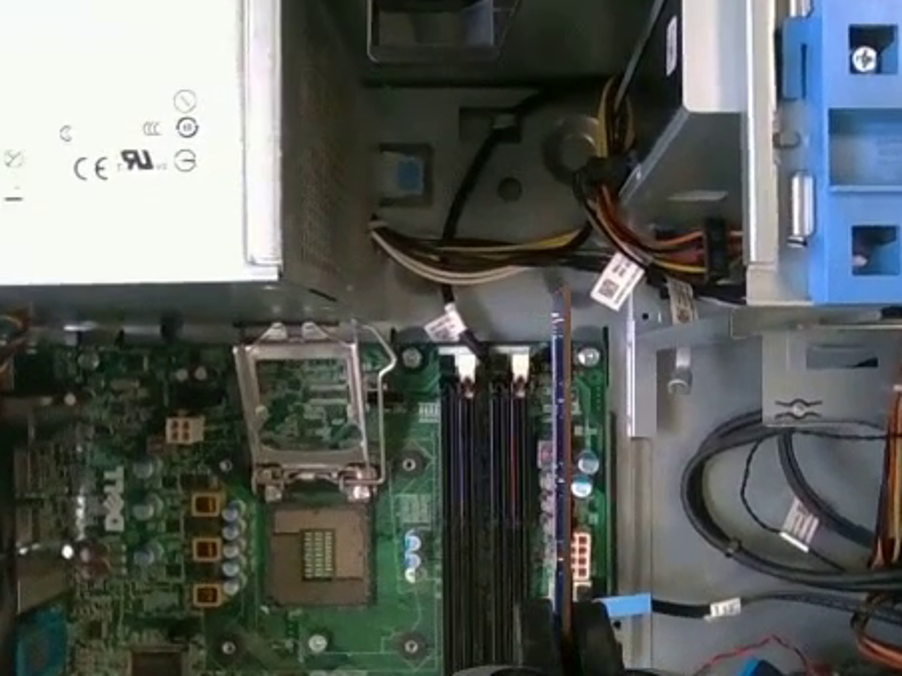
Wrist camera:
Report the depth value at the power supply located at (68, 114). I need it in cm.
Approximately 17.7 centimetres.
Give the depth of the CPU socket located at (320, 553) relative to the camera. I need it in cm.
Somewhere near 32.1 centimetres.
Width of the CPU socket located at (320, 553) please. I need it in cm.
4.1 centimetres or so.
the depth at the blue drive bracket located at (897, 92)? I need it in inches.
I'd estimate 6.6 inches.
